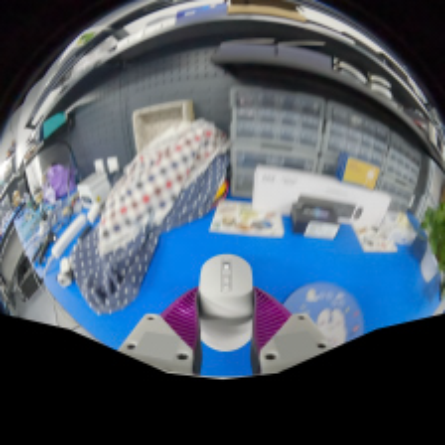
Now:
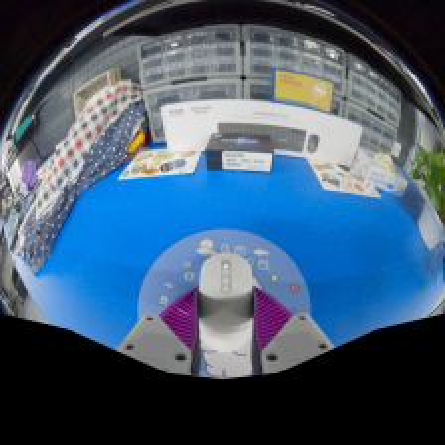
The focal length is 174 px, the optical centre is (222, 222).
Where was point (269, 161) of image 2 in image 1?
[334, 232]
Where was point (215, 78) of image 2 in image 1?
[299, 150]
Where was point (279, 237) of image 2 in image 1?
[346, 286]
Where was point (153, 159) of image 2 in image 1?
[240, 214]
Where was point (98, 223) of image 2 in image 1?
hidden
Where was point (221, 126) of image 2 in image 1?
[302, 196]
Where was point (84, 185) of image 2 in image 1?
[167, 227]
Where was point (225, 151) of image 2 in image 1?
[310, 222]
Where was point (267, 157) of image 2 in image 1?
[335, 228]
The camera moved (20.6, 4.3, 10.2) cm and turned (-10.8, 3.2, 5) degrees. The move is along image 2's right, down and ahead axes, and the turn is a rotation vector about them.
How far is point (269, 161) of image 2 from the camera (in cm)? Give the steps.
Same point in image 1: (334, 232)
Lens distortion: too large to triangulate
Depth by eye ≈ 34.2 cm
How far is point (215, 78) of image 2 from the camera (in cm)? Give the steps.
Same point in image 1: (299, 150)
Lens distortion: too large to triangulate
Depth by eye ≈ 32.8 cm
